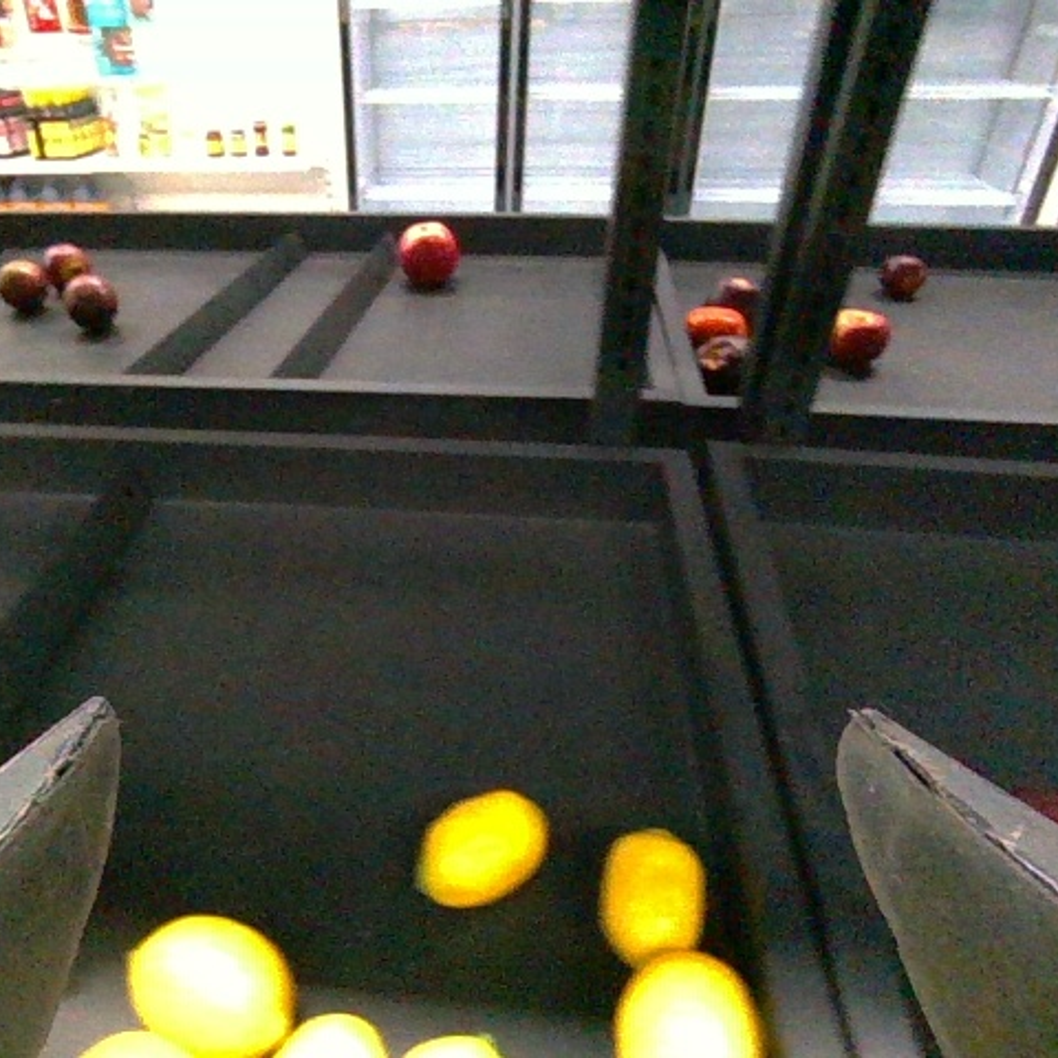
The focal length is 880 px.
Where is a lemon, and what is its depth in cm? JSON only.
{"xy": [208, 979], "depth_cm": 43.3}
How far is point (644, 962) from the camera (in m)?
0.46
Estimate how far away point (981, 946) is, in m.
0.08
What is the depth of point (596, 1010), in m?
0.48
